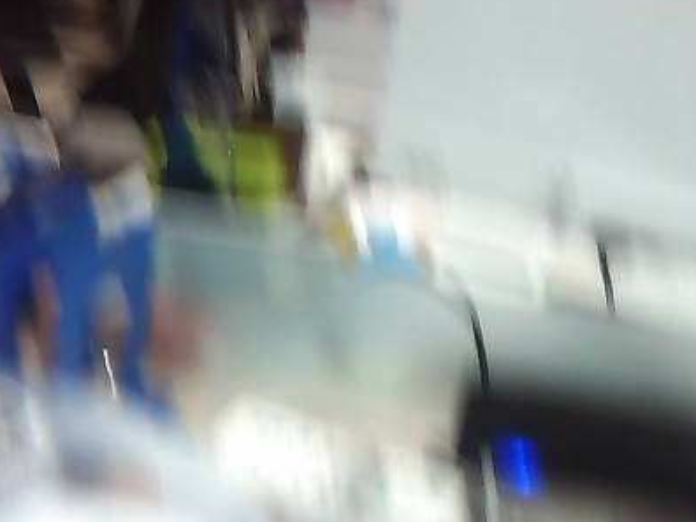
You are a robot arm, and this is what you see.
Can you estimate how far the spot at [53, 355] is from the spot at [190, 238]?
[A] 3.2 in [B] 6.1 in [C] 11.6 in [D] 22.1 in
B
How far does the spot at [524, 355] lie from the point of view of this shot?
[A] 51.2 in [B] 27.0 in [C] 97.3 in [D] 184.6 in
B
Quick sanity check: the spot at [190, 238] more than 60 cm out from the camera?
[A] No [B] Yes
B
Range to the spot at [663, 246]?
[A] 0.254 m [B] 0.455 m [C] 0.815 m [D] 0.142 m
C
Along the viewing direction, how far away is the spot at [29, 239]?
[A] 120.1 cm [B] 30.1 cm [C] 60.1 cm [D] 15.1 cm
C
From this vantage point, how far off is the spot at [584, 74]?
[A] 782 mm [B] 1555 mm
A
